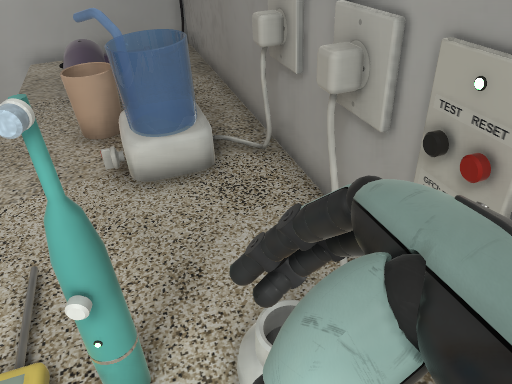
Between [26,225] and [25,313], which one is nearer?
[25,313]

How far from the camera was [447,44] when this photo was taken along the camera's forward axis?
232mm

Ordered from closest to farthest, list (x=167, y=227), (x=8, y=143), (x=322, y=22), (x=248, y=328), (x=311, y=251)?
(x=311, y=251)
(x=248, y=328)
(x=322, y=22)
(x=167, y=227)
(x=8, y=143)

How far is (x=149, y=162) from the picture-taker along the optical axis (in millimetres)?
477

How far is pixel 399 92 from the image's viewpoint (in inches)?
11.59

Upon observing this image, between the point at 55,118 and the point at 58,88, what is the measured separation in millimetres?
164

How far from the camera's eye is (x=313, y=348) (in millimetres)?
77

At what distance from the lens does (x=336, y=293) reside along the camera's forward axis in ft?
0.256

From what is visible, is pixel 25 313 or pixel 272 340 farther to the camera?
pixel 25 313

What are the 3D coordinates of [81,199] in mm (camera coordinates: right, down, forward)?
(-203, 9, 472)

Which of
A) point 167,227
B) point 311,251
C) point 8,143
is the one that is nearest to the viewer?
point 311,251

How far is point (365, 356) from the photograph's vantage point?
7.2cm

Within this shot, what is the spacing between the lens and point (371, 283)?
7.5 cm

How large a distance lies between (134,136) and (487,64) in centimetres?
37.6

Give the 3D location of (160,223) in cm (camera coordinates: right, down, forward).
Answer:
(-10.0, 3.3, 42.7)

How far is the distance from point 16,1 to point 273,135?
0.732 m

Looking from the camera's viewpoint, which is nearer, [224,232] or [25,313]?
[25,313]

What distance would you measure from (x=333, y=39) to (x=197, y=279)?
0.808 ft

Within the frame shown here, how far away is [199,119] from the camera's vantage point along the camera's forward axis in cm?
51.1

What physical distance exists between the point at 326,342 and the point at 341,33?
0.309 metres

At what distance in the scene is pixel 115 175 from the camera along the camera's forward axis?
0.514m

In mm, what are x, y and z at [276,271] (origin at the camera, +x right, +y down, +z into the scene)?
(9, 34, 172)

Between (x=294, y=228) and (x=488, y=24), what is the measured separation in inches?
6.36
